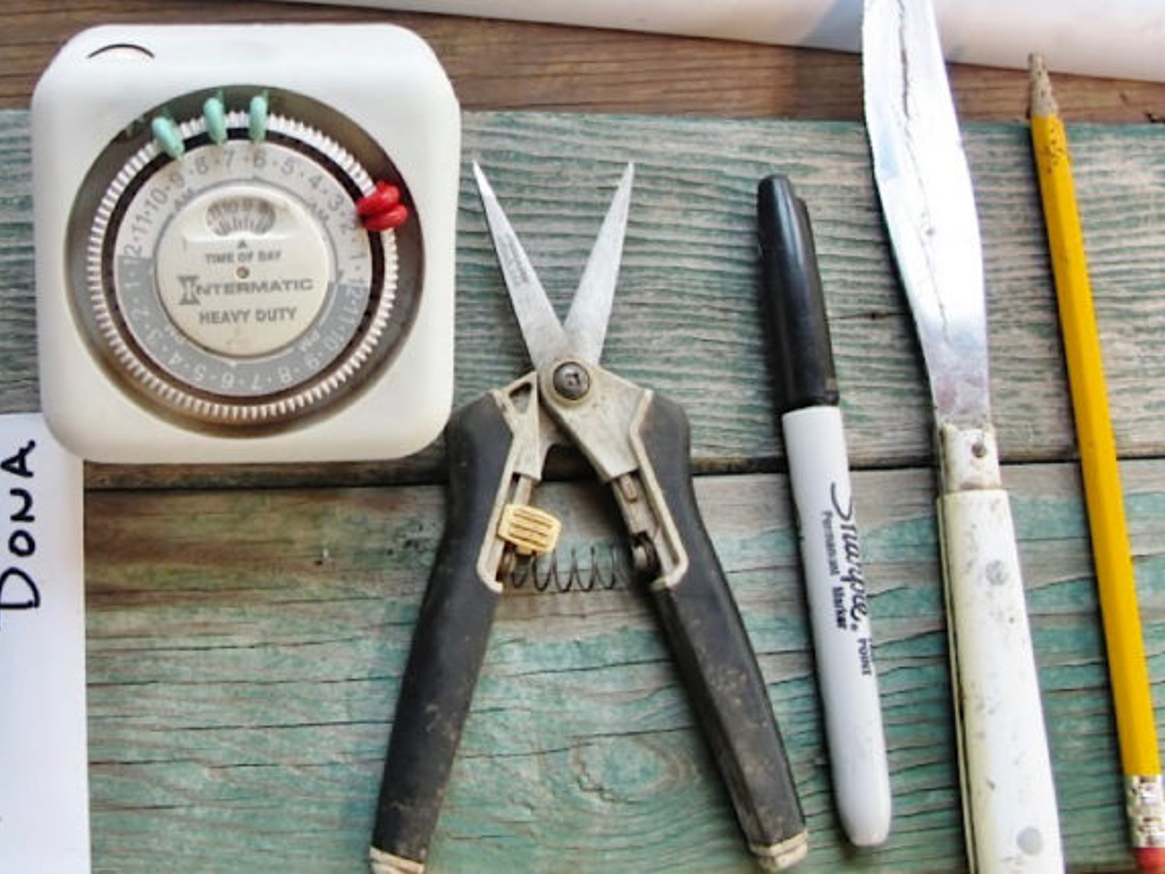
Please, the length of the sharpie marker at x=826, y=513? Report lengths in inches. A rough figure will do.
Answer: 5 inches.
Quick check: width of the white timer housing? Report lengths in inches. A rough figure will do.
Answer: 3 inches.
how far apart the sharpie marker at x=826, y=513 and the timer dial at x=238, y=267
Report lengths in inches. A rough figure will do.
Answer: 5 inches.
